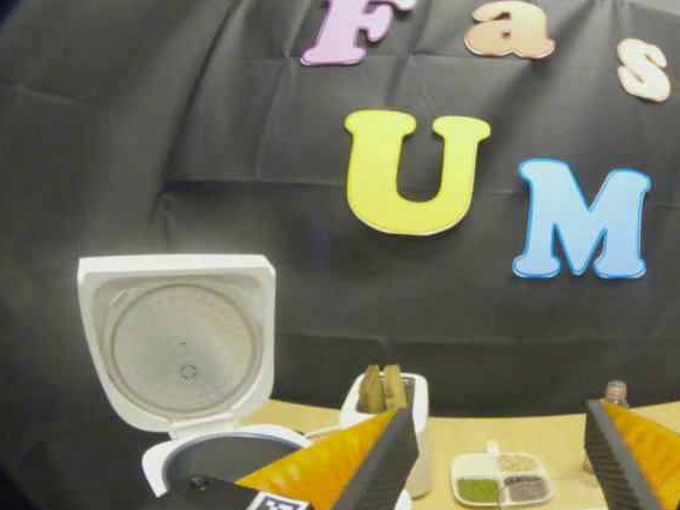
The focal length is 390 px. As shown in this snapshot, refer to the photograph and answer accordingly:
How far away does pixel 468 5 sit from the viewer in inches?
33.60

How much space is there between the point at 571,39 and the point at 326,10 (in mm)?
737

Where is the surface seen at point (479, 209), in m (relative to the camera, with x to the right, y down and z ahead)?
(0.327, -0.125, 0.859)

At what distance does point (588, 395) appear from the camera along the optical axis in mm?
797

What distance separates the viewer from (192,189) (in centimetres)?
101.4

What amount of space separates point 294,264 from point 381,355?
33.3 centimetres

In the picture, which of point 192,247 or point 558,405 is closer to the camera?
point 558,405

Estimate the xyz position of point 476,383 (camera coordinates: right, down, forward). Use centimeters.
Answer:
(32.4, 37.7, 88.1)

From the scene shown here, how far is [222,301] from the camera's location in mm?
473

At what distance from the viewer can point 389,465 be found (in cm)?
11.4

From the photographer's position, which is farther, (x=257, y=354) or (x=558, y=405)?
(x=558, y=405)

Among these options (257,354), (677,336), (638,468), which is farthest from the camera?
(677,336)

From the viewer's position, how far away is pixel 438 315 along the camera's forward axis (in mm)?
893

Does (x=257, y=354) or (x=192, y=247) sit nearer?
(x=257, y=354)

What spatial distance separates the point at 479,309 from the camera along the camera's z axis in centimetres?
86.8

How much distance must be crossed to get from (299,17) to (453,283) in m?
1.001

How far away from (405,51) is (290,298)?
79.2cm

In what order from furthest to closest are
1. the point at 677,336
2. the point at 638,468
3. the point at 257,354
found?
the point at 677,336
the point at 257,354
the point at 638,468

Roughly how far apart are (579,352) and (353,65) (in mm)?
1060

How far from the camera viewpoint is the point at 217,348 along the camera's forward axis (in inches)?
19.35

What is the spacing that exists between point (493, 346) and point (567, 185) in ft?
1.633

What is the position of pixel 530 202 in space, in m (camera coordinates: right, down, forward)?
(0.450, -0.147, 0.823)

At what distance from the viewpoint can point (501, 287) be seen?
2.789ft
